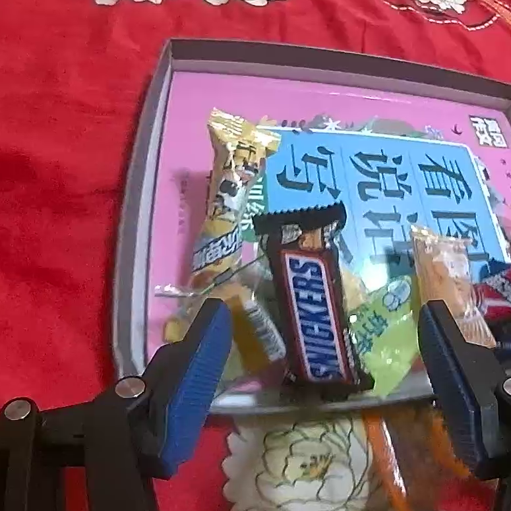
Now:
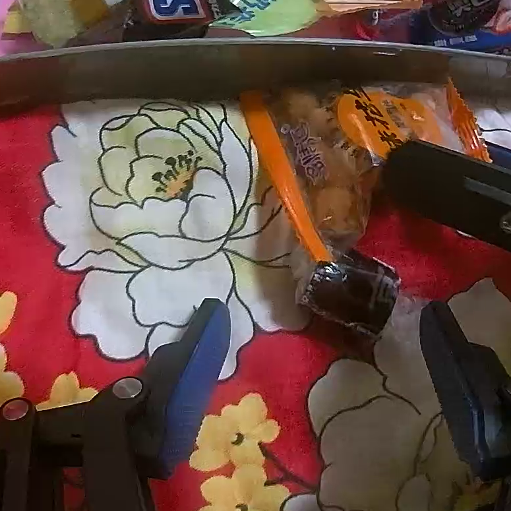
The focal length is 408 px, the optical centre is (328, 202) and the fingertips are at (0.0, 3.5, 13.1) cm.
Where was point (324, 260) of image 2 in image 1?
out of view
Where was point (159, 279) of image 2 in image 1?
out of view
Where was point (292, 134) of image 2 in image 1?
[396, 440]
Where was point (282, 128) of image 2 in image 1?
[390, 433]
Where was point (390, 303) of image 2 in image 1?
out of view
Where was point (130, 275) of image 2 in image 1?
out of view
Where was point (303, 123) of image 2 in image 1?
[405, 433]
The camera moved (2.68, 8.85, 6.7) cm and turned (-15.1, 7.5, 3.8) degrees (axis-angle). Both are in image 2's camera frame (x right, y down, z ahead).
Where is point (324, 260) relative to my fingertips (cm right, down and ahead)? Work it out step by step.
Match in image 1: out of view, so can't triangulate
Depth by eye: about 11.8 cm
Right of the camera = (x - centre x) * depth / focal length = (324 - 328) * 11.8 / 408 = -0.1 cm
Down from the camera = (y - centre y) * depth / focal length = (260 - 202) * 11.8 / 408 = 1.7 cm
From the fingertips = (right, down, depth) - fingertips = (-0.1, 1.7, 11.8) - (0.0, 3.5, 13.1) = (-0.1, -1.8, -1.3) cm
Would the fingertips close on that exact spot? no
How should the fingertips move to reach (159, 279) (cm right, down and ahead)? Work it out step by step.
Match in image 1: out of view, so can't triangulate
Depth by eye: about 11.4 cm
Right of the camera: about -5.1 cm
Down from the camera: about 2.3 cm
From the fingertips = (right, down, depth) - fingertips = (-5.1, 2.3, 11.4) - (0.0, 3.5, 13.1) = (-5.1, -1.2, -1.7) cm
Would the fingertips close on that exact spot? no
